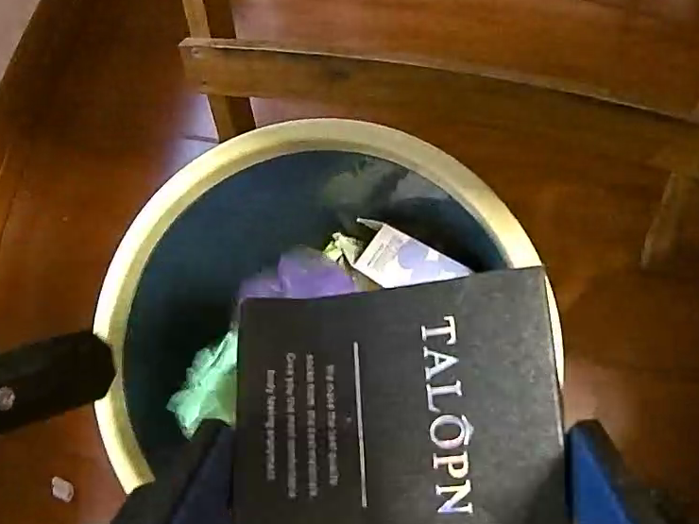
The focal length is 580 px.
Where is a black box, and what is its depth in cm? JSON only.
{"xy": [395, 420], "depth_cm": 12.2}
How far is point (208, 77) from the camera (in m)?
0.432
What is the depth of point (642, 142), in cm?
37.4
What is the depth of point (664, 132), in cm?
36.3
